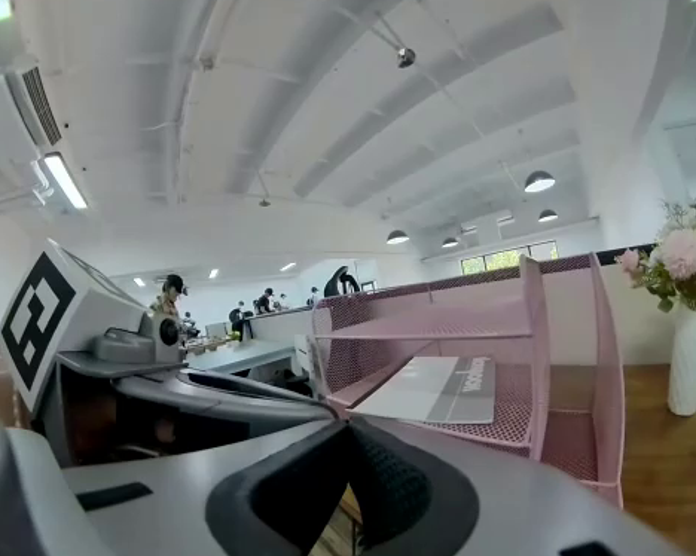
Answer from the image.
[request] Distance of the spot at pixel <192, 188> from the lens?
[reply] Maybe 141.0 in.
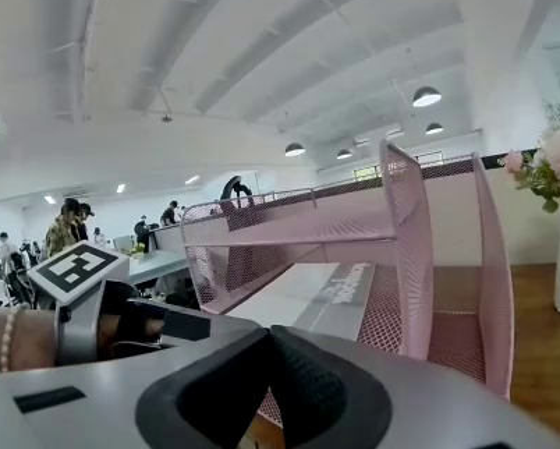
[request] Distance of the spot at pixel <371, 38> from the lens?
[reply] Maybe 109.0 in.
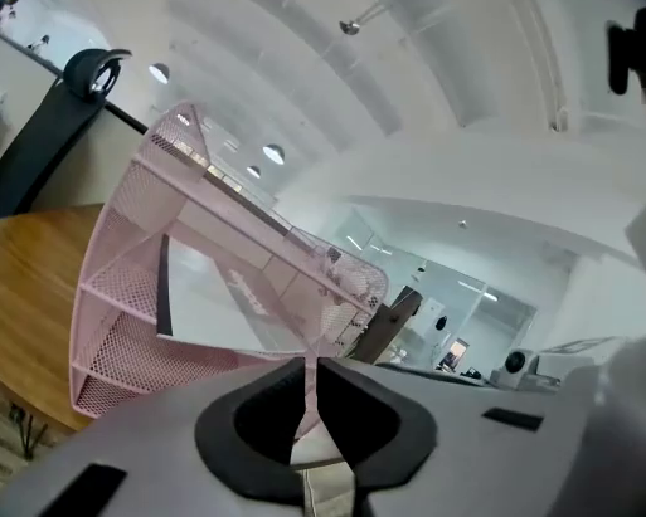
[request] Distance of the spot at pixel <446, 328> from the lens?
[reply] Maybe 107.3 in.
